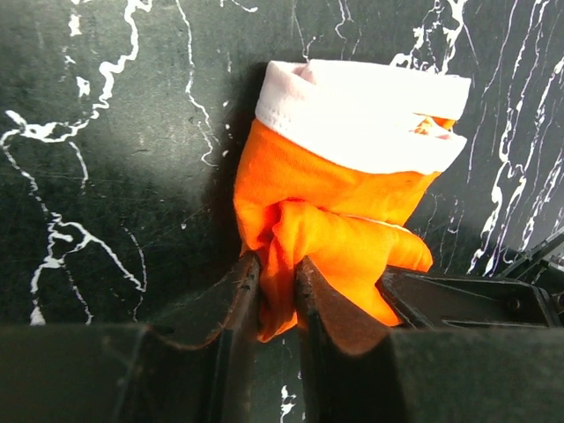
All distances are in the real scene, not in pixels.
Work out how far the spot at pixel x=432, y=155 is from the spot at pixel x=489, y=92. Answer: approximately 13.1 centimeters
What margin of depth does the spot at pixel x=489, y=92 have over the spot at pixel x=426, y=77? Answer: approximately 8.8 centimeters
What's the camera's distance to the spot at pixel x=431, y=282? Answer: approximately 18.3 centimeters
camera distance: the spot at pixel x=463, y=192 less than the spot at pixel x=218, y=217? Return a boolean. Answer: false
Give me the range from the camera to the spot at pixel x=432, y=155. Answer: approximately 13.8 centimeters
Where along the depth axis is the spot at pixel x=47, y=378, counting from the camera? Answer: approximately 3.0 centimeters
